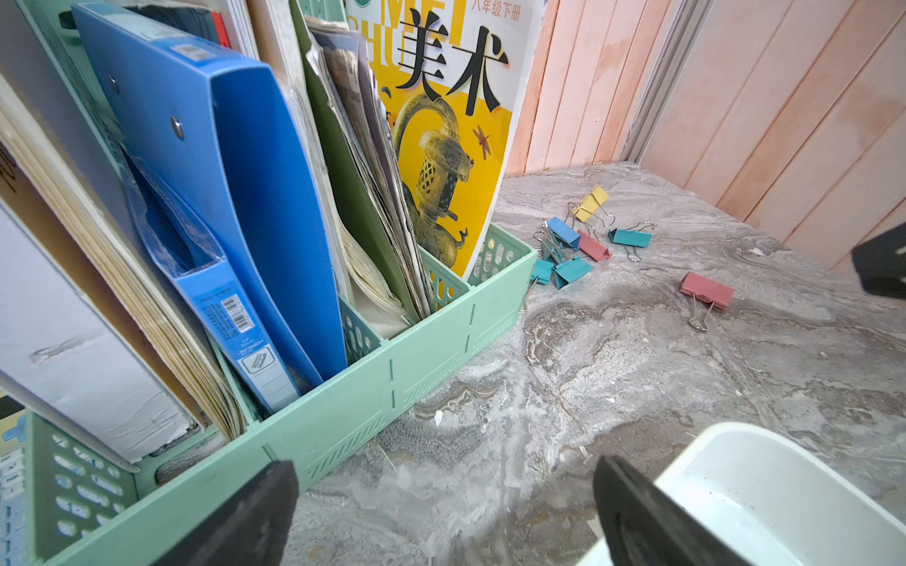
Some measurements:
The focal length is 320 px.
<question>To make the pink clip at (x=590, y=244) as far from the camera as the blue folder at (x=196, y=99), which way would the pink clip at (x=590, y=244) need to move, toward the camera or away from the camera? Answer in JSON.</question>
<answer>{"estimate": "toward the camera"}</answer>
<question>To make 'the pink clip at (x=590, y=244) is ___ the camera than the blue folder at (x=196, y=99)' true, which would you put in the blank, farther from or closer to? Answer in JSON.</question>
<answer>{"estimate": "farther from"}</answer>
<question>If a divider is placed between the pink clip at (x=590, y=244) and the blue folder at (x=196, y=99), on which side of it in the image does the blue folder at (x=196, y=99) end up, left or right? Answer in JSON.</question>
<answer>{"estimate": "left"}</answer>
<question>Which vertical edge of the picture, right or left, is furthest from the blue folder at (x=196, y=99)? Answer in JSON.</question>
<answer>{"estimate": "right"}</answer>
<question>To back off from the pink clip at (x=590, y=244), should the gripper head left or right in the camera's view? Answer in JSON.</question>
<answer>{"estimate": "left"}</answer>
